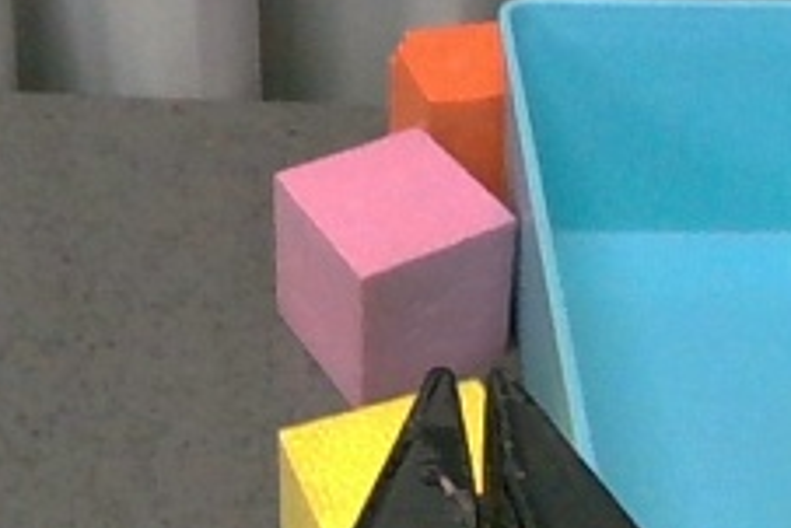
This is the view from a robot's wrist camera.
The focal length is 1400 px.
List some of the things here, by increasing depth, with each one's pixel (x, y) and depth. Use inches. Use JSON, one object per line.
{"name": "pink cube", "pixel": [393, 264], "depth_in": 17.0}
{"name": "orange cube", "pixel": [442, 82], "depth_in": 20.4}

